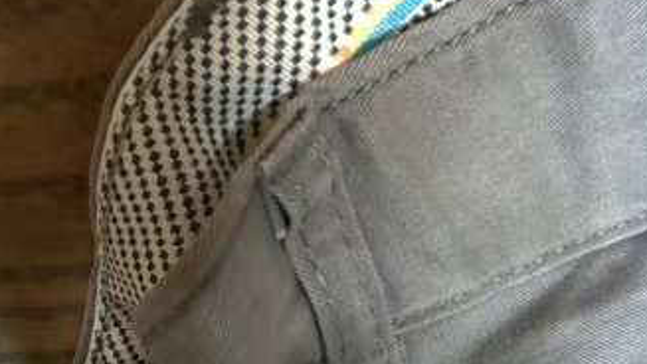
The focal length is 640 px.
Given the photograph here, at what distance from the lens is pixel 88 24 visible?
0.248 ft

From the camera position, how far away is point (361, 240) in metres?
0.09

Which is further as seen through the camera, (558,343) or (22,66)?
(558,343)

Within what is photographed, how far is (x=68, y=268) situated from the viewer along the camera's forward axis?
0.272ft

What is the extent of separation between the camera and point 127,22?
7.7 cm

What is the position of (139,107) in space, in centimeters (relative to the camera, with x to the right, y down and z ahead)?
(-2.2, -0.9, 7.6)

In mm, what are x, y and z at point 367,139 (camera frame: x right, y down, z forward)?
(5, -5, 85)

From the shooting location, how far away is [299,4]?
7.8 cm

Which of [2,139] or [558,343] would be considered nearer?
[2,139]

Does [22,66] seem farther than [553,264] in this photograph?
No

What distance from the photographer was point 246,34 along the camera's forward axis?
7.7 cm

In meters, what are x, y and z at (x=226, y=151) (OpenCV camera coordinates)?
(-0.012, -0.004, 0.080)

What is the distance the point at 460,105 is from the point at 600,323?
0.04 m

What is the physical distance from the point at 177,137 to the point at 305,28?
0.80 inches

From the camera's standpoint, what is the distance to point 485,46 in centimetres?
8.5

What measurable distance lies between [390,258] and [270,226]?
0.060 ft

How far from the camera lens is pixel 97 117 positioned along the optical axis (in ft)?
0.26

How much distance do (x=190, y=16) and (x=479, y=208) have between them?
46mm

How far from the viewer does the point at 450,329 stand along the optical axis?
0.10 m

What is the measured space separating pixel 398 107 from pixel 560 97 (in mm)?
22
